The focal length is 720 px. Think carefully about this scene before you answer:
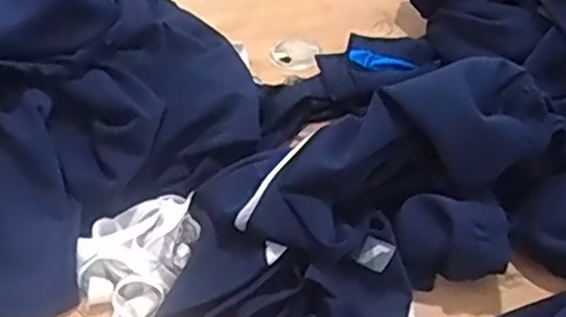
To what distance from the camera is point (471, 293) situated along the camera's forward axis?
591 millimetres

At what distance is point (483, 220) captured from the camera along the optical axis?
565mm

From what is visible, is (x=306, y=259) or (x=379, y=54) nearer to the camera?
(x=306, y=259)

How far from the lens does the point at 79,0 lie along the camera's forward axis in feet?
2.020

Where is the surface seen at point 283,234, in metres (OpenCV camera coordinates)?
(0.000, 0.062, 0.585)

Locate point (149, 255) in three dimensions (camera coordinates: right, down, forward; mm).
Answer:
(-110, 81, 597)

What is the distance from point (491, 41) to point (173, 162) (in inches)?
12.97

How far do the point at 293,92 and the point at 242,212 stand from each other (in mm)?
188

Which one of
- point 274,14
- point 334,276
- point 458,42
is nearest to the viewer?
point 334,276

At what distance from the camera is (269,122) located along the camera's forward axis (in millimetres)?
698

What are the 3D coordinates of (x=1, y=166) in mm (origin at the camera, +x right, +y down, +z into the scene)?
(-234, 7, 608)

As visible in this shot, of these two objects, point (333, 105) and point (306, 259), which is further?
point (333, 105)

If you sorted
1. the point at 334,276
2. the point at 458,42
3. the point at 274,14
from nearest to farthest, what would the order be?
the point at 334,276, the point at 458,42, the point at 274,14

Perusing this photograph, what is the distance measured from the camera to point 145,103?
655 millimetres

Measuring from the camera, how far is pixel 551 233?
60.6 centimetres

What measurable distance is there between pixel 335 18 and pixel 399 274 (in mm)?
423

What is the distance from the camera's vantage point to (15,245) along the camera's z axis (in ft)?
1.957

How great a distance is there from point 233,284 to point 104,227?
127 millimetres

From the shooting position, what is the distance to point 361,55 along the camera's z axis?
2.531 ft

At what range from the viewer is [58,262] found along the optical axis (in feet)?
1.975

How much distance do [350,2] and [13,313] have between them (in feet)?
1.842

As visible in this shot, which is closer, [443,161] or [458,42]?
[443,161]

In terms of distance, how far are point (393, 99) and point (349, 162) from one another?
0.204 feet
